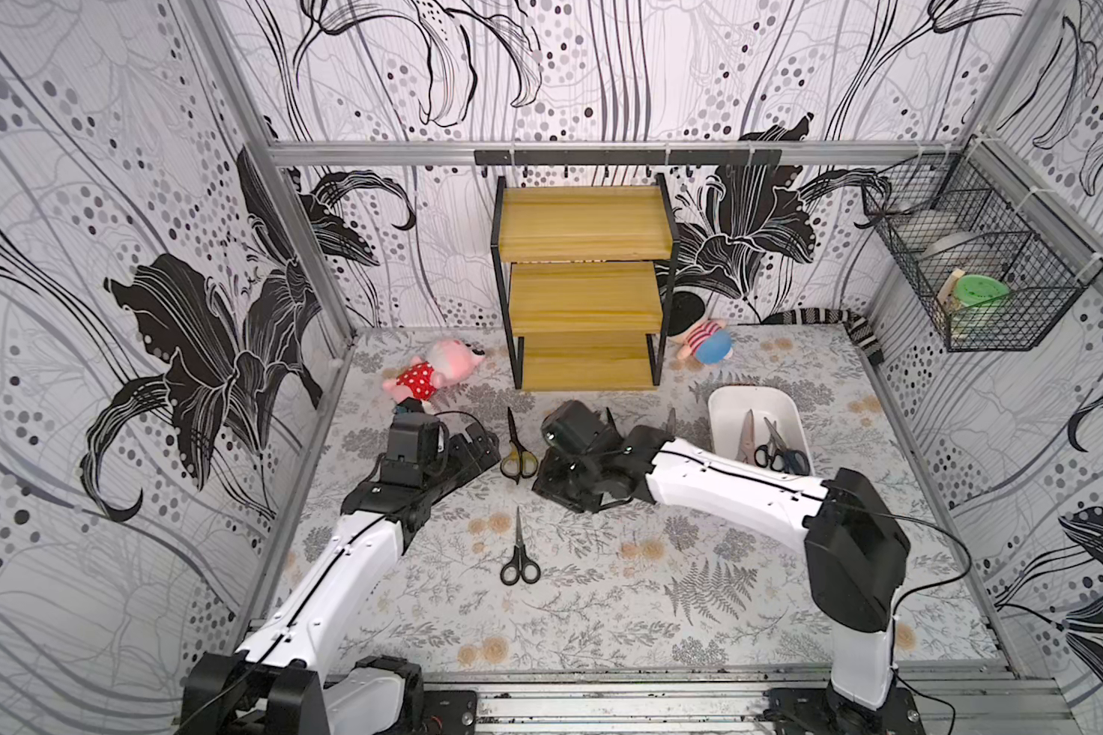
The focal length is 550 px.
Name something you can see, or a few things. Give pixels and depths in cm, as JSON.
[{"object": "striped plush tail", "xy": [857, 324], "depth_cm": 123.4}, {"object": "blue pink plush toy", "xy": [709, 343], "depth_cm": 113.8}, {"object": "green lid in basket", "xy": [970, 290], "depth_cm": 81.0}, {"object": "wooden three tier shelf", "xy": [584, 270], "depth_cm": 113.4}, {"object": "black wire basket", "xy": [981, 252], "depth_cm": 80.2}]
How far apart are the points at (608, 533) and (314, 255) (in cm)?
77.9
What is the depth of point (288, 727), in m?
0.398
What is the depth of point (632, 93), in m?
0.885
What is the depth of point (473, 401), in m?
1.115
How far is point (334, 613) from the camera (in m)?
0.473
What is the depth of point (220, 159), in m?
0.846
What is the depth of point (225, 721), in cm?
44.1
